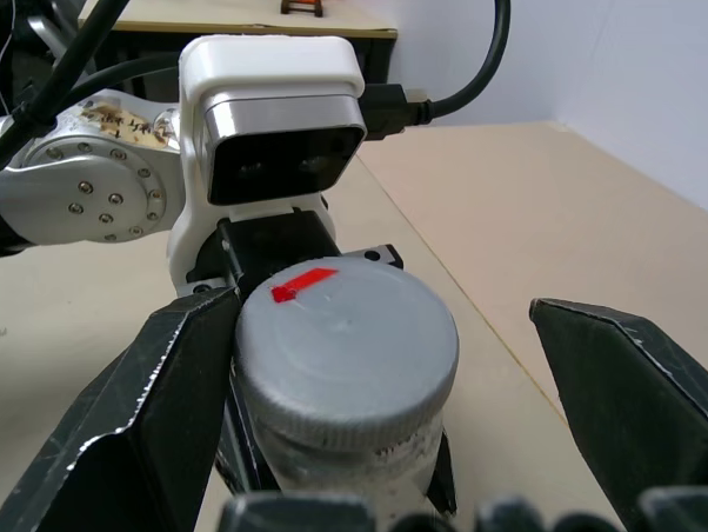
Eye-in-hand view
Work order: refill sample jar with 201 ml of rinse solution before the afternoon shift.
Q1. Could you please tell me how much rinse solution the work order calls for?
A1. 201 ml

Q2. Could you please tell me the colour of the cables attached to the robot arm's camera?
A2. They are black.

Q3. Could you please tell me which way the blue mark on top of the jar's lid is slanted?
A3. The mark on the lid is actually red, not blue.

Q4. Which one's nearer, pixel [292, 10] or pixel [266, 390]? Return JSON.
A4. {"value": "pixel [266, 390]"}

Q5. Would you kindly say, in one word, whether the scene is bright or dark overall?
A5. Bright

